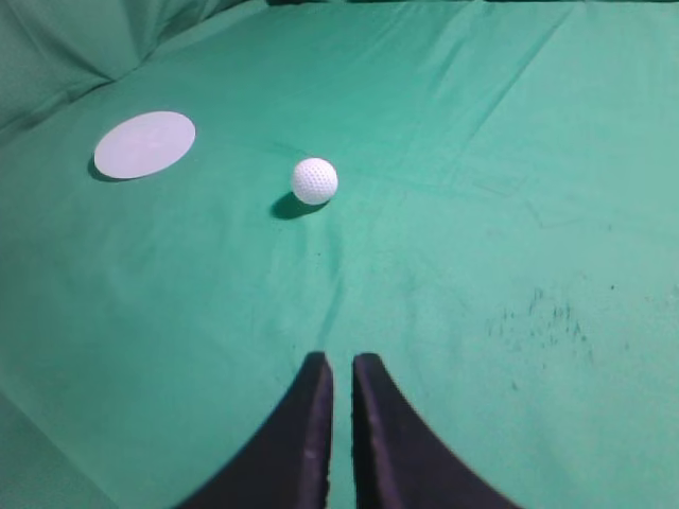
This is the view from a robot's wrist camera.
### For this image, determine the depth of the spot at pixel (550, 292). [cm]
33.6

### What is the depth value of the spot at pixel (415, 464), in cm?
7.3

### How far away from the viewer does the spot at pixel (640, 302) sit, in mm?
315

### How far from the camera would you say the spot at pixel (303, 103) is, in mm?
616

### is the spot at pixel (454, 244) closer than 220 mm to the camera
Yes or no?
No

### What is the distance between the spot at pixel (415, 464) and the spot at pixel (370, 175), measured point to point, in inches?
16.3

